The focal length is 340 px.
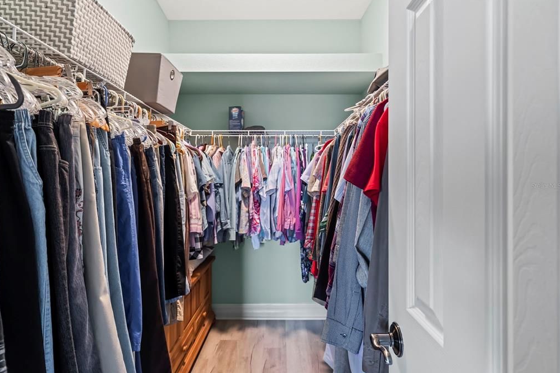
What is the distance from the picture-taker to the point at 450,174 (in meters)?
0.53

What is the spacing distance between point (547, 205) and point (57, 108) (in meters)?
1.12

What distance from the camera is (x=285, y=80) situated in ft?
9.13

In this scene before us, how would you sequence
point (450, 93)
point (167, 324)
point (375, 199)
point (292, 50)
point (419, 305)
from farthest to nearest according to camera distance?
point (292, 50) > point (167, 324) > point (375, 199) > point (419, 305) > point (450, 93)

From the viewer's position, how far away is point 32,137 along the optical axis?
743 mm

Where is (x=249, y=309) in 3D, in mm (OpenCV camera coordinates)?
(-298, 1177, 3270)

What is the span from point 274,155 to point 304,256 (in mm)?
839

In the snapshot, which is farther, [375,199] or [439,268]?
[375,199]

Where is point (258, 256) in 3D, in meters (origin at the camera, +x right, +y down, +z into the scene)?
(-0.21, 0.67, 3.29)

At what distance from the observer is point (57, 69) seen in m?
1.01

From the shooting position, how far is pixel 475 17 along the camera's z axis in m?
0.47

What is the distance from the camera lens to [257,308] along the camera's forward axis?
3270 mm

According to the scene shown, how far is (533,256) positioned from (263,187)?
2.34m

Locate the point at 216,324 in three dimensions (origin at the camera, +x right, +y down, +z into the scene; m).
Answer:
(-0.58, 1.26, 3.10)

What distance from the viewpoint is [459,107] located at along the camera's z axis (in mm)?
507

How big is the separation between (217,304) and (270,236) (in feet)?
3.41

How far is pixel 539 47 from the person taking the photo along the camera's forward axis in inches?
15.3

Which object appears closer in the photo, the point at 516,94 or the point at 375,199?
the point at 516,94

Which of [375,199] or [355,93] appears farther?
[355,93]

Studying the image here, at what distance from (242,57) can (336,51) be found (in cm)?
95

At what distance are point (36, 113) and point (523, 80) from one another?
0.97 metres

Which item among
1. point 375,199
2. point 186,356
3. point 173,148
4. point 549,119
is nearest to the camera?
point 549,119

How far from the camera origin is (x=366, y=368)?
984 millimetres
